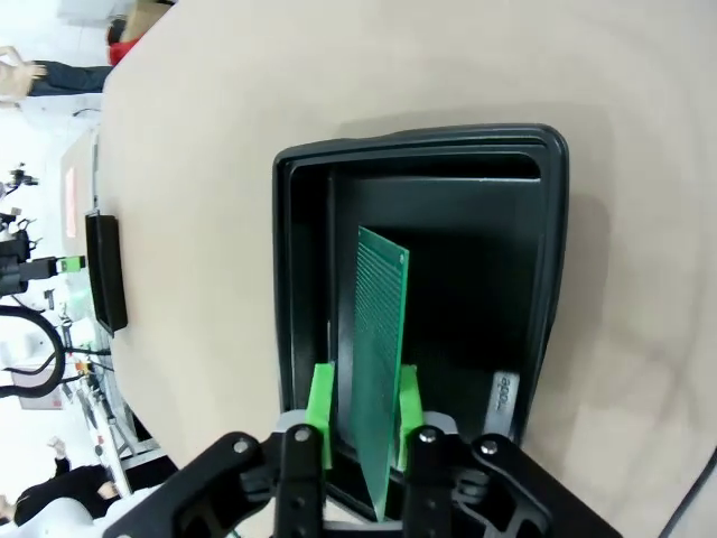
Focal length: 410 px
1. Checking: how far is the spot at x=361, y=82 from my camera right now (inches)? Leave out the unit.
7.4
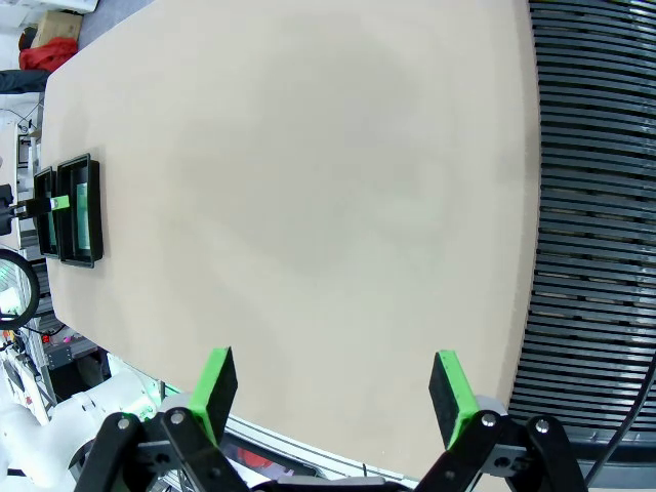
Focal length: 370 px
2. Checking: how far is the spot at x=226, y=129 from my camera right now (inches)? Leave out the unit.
15.1
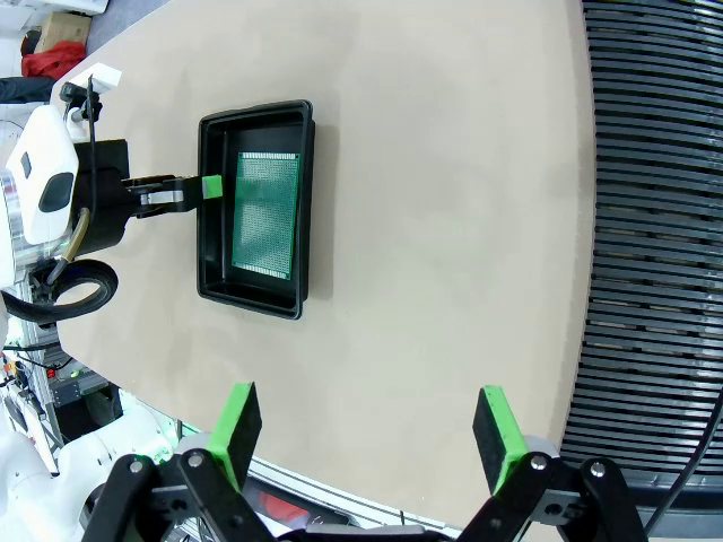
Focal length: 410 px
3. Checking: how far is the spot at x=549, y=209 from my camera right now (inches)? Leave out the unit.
10.6
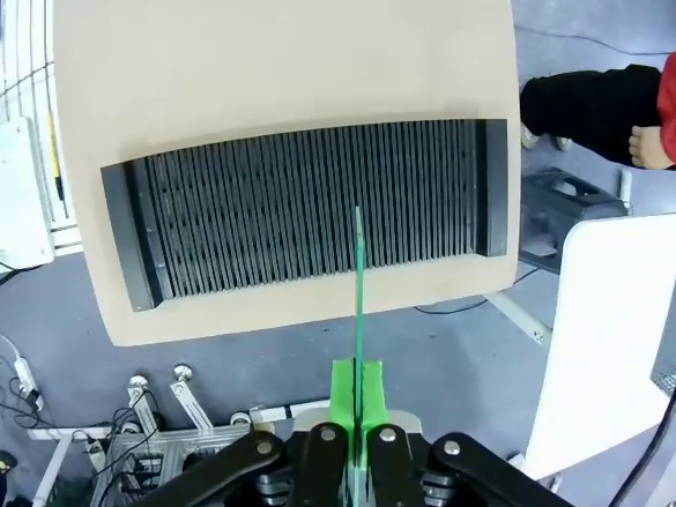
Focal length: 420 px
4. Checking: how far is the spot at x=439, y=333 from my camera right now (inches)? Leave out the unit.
64.5
